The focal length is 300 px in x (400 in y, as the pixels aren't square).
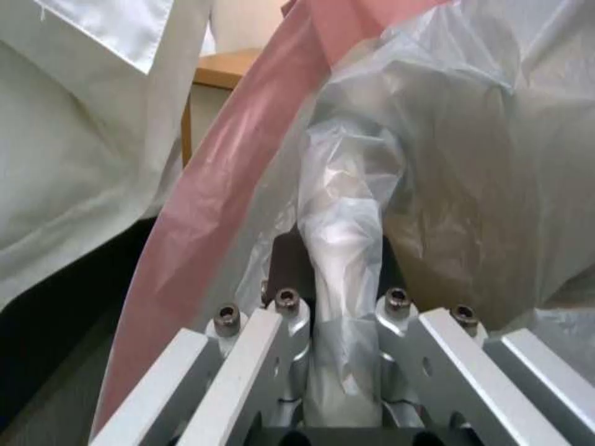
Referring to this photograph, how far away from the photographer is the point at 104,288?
1.296 feet

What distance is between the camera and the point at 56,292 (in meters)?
0.329

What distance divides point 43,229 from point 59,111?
72 mm

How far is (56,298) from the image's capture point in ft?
1.088

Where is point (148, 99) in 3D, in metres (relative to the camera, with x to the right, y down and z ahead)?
(-0.118, -0.074, 0.240)

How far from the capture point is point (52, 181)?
0.229 metres

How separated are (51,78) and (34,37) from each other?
3.3cm

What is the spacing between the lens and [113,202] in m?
0.270

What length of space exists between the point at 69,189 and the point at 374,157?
0.241 meters

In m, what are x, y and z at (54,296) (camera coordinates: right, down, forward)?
(-0.265, 0.060, 0.329)

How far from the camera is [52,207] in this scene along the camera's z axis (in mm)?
236

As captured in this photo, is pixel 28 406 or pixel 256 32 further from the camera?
pixel 256 32

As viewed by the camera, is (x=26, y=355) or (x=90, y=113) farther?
(x=26, y=355)

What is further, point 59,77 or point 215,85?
point 215,85

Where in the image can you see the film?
(344, 260)

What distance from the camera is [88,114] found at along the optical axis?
8.94 inches

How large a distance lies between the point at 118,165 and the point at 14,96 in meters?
0.076

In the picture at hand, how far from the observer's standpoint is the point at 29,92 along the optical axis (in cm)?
19.7
